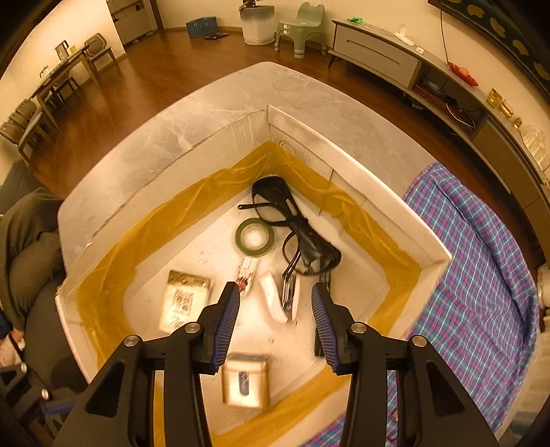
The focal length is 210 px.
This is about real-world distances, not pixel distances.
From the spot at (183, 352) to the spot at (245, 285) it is 174 millimeters.
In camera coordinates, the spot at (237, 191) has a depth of 278 millimeters.
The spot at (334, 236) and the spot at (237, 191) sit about 145 millimeters from each other.
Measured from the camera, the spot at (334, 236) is 276 millimeters away.
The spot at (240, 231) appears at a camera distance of 259 millimeters.
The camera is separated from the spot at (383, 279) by 255 millimeters.
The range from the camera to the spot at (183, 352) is 60 millimeters.
